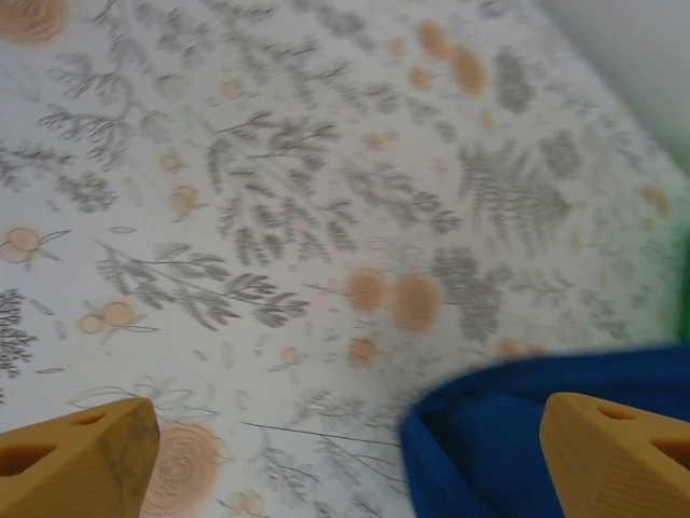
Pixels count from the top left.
Of the spot at (98,242) and the spot at (453,73), nearest the camera position is the spot at (98,242).
From the lens, the spot at (492,291) is about 0.333 m away.
Comparing the spot at (359,229) with the spot at (247,324), the object at greater depth is the spot at (359,229).
The spot at (593,414) sits 0.078 m from the camera.
The spot at (556,245) is at a depth of 0.388 m.
Straight-line distance, the spot at (359,229) to the spot at (593,414): 0.200 m.
